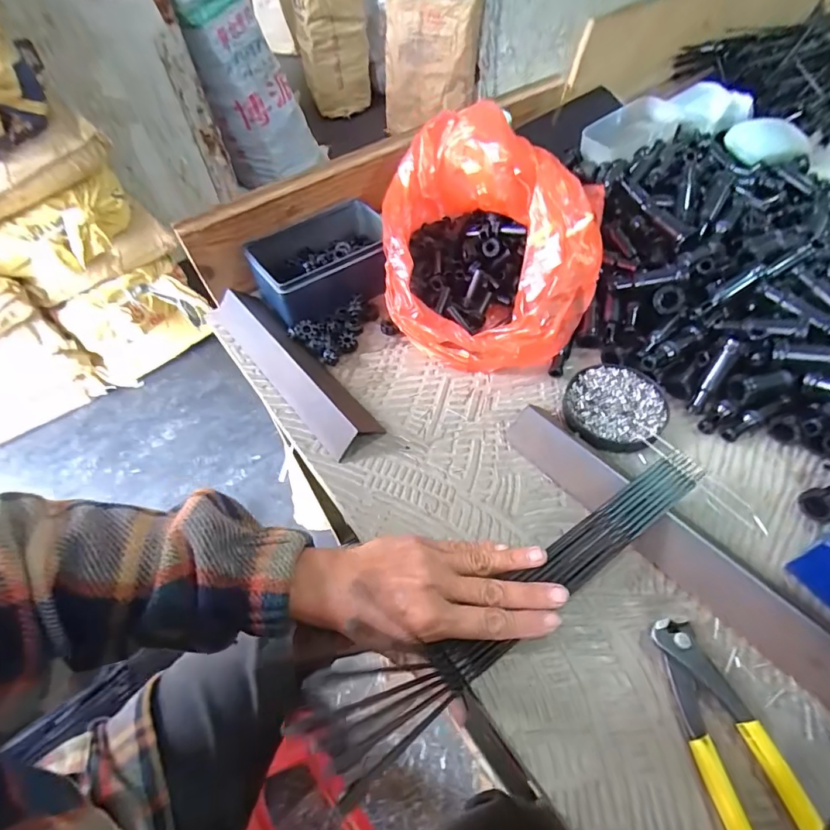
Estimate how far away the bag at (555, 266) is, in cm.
44.2
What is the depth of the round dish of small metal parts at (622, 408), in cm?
40.3
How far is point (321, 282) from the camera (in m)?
0.473
